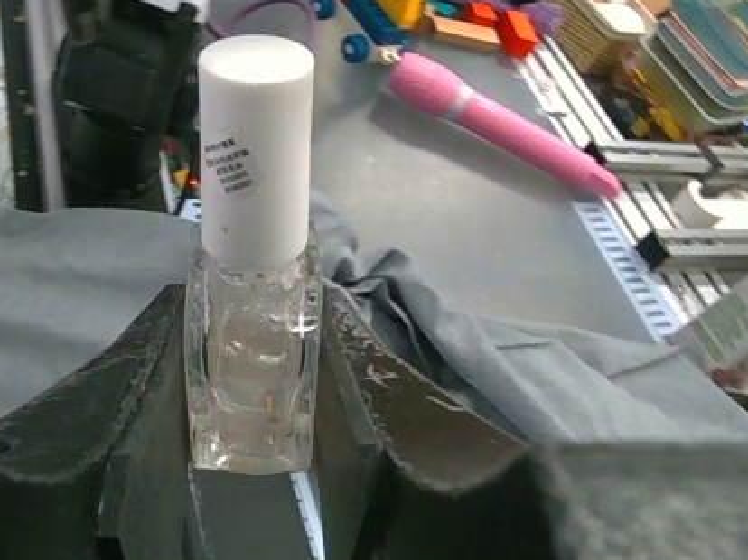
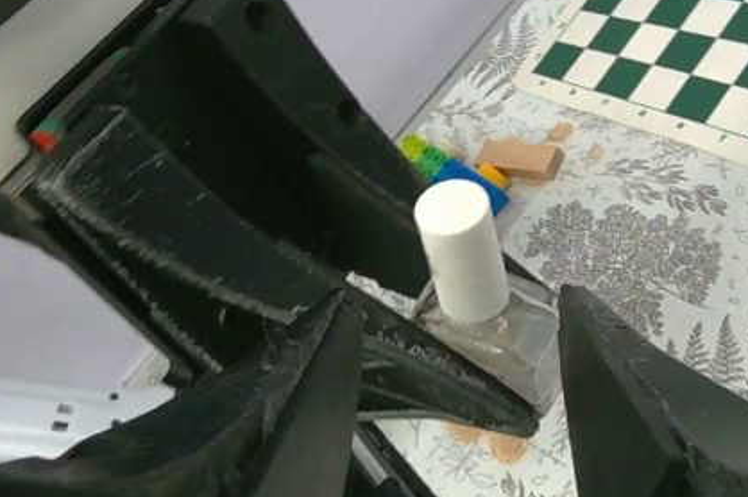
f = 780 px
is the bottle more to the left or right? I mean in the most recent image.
Right
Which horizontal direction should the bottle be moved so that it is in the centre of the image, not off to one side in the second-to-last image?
Right
